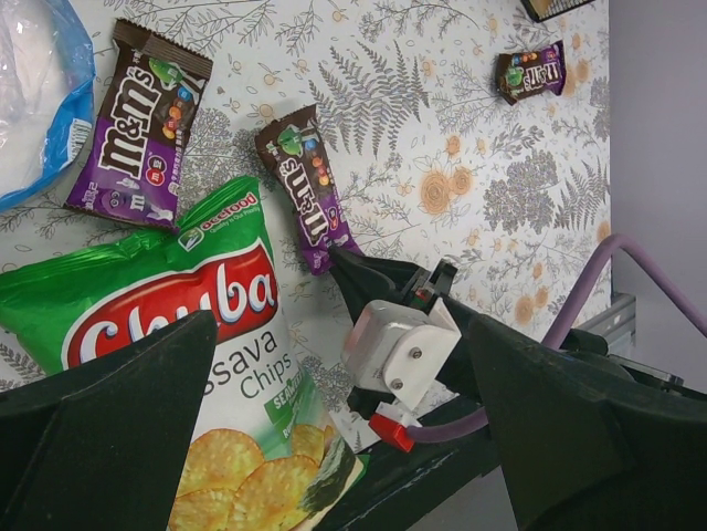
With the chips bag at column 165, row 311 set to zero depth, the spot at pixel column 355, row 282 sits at nine centimetres.
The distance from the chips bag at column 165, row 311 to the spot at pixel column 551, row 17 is fifty-four centimetres.
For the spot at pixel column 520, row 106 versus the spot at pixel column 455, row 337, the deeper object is the spot at pixel column 520, row 106.
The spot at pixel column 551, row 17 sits fifty centimetres from the camera.
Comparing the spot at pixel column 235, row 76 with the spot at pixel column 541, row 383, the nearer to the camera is the spot at pixel column 541, row 383.
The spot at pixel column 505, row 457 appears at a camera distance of twelve centimetres.
